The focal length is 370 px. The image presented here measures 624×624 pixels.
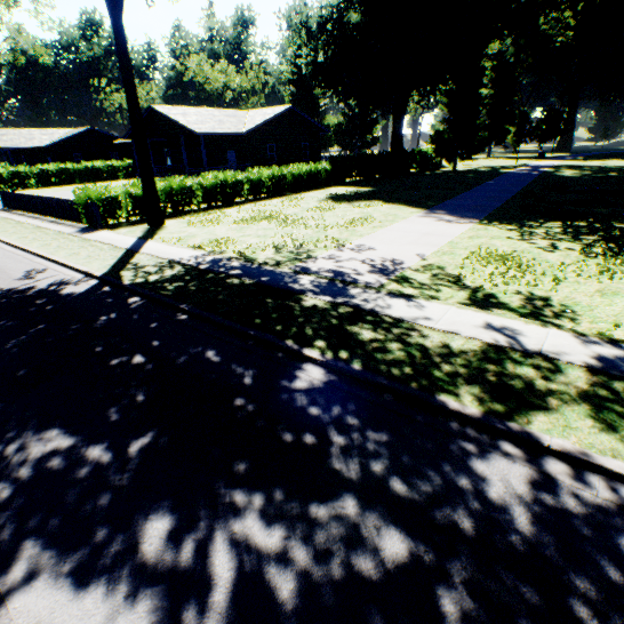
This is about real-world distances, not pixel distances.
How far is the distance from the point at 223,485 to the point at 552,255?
1159cm

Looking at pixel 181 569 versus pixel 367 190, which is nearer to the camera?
pixel 181 569

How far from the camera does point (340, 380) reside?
19.0 ft

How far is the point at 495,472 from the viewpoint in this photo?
413cm

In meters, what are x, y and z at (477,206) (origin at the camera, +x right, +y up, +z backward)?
(8.85, 5.69, -19.65)

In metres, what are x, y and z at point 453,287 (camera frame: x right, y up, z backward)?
(3.51, 0.62, -9.14)

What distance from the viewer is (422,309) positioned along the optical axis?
7.81 m

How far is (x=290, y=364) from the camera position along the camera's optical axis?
246 inches

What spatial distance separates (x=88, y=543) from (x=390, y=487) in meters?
3.02

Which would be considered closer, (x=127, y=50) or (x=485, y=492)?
(x=485, y=492)

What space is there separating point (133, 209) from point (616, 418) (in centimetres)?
2050

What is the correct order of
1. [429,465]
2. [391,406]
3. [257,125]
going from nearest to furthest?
[429,465]
[391,406]
[257,125]

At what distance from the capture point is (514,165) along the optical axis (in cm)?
4601

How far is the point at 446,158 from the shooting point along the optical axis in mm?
40459

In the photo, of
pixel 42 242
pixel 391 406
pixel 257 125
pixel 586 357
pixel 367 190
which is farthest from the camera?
pixel 257 125

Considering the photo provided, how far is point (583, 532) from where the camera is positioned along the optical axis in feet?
11.5

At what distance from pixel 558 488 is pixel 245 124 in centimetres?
3438

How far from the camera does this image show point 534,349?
623 centimetres

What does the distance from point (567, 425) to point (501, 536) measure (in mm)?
1902

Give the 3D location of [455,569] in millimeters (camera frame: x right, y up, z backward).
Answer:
(1231, -2212, -3216)

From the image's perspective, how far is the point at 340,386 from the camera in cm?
562

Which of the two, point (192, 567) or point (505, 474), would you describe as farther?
point (505, 474)

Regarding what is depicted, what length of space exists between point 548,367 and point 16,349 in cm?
942
